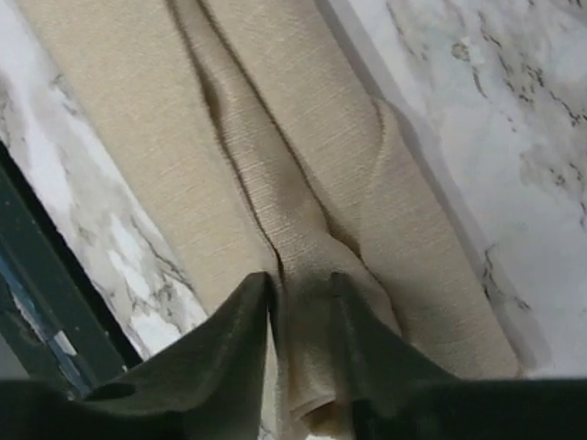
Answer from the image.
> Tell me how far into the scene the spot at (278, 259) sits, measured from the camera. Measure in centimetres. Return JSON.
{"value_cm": 14.7}
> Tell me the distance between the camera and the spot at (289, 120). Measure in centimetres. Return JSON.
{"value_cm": 14.0}
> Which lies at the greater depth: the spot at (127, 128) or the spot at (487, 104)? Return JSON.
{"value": "spot at (127, 128)"}
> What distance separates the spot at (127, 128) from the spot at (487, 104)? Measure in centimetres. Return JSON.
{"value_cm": 10.3}
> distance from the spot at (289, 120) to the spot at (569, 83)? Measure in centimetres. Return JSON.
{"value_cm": 6.5}
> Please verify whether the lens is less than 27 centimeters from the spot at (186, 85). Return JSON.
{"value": true}
